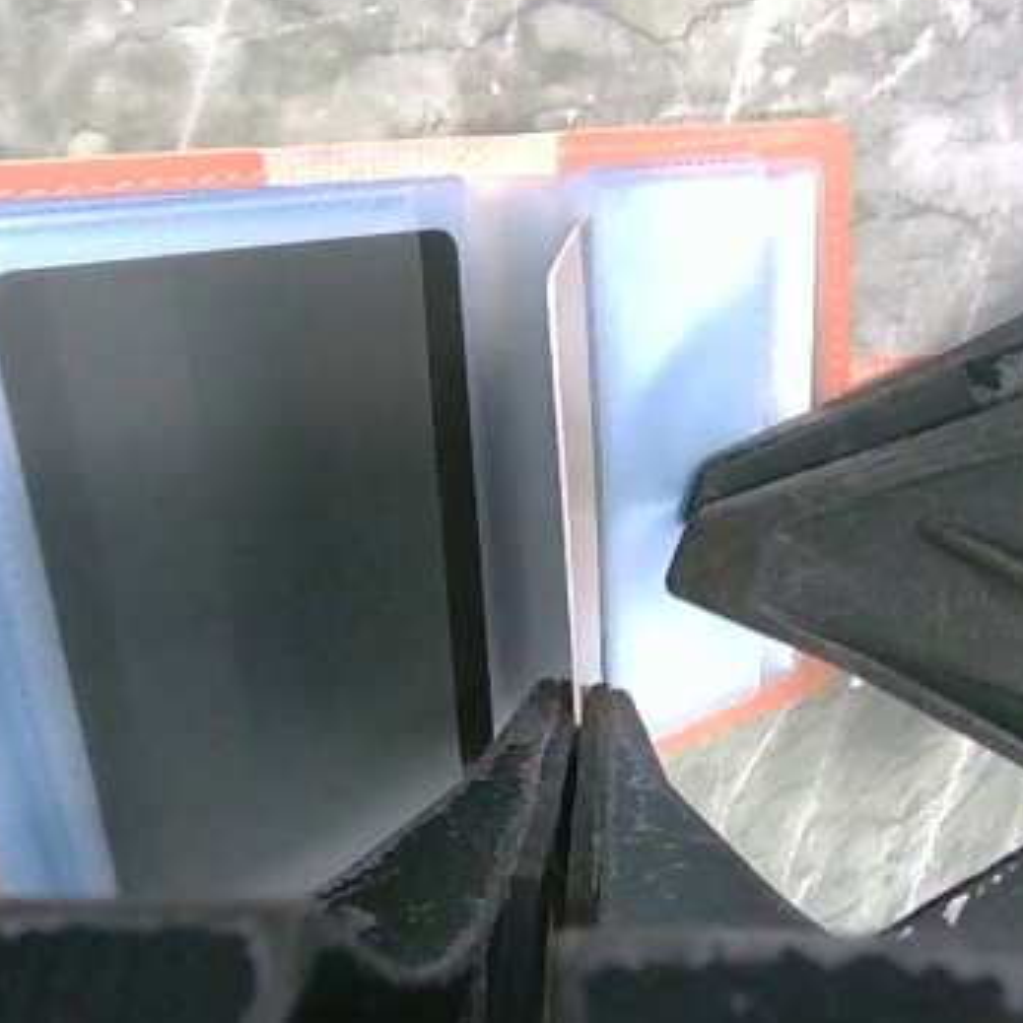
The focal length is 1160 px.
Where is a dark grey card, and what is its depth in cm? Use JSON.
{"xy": [238, 421], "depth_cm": 14.3}
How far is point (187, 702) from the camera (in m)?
0.15
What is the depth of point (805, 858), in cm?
24.7
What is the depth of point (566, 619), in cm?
17.9
